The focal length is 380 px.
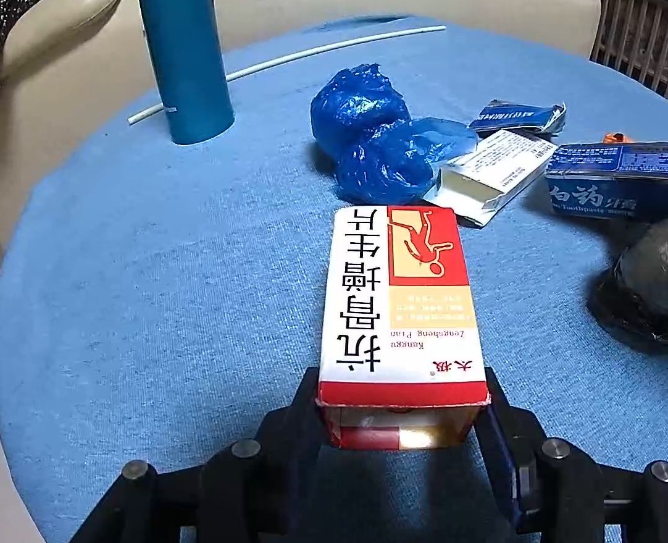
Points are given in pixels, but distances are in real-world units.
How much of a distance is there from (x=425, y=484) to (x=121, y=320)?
0.562 feet

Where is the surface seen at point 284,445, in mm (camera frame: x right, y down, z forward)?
(-12, 39, 79)

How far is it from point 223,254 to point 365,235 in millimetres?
107

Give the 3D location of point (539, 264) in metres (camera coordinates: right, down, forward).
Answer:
(0.111, -0.004, 0.185)

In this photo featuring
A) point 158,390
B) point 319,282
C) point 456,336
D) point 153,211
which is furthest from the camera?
point 153,211

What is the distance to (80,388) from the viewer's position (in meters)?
0.16

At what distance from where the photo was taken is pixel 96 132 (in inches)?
15.52

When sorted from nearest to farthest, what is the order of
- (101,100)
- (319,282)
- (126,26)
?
1. (319,282)
2. (126,26)
3. (101,100)

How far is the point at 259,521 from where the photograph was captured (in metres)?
0.06

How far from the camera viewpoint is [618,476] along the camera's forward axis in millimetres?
57

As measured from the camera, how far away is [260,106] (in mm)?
360

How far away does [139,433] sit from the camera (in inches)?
5.54

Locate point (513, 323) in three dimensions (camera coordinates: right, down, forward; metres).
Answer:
(0.083, 0.024, 0.161)

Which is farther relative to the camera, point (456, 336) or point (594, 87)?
point (594, 87)

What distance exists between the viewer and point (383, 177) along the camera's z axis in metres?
0.20

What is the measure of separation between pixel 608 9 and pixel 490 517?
247.9 cm

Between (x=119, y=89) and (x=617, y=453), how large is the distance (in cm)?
86.1

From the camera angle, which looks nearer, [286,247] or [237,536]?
[237,536]

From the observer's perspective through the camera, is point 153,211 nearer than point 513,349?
No

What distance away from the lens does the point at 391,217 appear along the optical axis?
0.14 metres

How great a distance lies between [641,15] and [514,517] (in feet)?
7.61

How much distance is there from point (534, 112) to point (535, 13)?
64.7 centimetres

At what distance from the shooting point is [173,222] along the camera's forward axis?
0.24 metres
